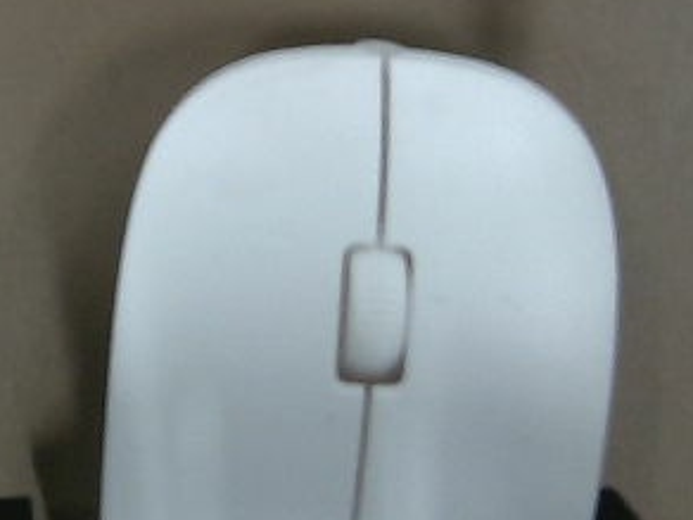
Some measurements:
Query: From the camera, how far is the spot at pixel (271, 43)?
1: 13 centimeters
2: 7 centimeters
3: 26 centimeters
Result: 1
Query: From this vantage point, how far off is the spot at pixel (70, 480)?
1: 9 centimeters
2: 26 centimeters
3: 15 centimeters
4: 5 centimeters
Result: 3
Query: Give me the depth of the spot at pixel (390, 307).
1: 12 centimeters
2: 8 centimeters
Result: 1
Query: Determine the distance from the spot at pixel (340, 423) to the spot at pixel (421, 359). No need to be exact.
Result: 1 centimeter
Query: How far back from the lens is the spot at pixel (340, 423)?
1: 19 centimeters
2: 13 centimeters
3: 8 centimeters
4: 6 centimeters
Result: 2
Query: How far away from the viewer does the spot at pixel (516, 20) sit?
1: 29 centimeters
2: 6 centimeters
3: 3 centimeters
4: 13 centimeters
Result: 4
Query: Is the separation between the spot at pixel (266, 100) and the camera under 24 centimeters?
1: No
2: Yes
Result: 2
